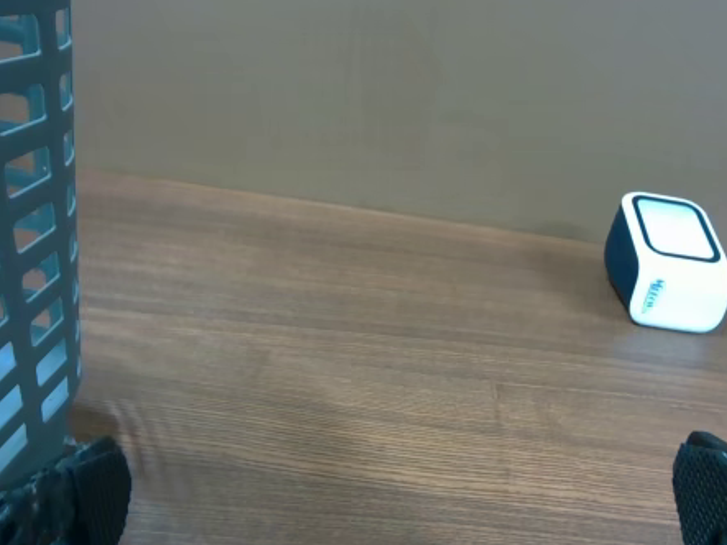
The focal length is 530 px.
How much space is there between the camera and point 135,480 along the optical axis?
290 millimetres

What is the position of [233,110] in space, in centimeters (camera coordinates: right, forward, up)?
(-14.2, 60.3, 17.9)

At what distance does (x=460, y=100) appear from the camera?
567 millimetres

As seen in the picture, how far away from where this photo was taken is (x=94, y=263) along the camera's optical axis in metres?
0.473

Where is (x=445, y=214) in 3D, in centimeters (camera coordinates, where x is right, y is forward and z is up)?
(9.9, 63.3, 7.0)

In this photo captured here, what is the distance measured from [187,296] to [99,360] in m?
0.091

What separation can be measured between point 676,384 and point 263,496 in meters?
0.324

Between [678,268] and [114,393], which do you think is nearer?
[114,393]

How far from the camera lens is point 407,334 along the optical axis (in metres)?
0.428

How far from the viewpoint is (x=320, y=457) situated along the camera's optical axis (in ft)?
1.029

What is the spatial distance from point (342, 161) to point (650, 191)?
358mm

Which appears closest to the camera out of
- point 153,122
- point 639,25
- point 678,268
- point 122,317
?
point 122,317

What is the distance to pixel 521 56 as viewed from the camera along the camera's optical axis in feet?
1.761

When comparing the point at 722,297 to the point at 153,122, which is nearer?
the point at 722,297

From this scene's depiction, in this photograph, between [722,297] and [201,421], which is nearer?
[201,421]

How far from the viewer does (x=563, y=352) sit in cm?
42.5

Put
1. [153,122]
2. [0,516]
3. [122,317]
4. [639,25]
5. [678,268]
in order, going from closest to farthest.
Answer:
[0,516]
[122,317]
[678,268]
[639,25]
[153,122]

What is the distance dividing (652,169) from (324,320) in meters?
0.416

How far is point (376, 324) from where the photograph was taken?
43.5cm

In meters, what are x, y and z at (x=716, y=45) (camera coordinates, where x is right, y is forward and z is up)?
(0.355, 0.506, 0.229)

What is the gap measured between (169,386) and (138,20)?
0.410 meters

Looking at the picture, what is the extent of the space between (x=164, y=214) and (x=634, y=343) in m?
0.473

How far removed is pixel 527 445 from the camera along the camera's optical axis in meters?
0.335
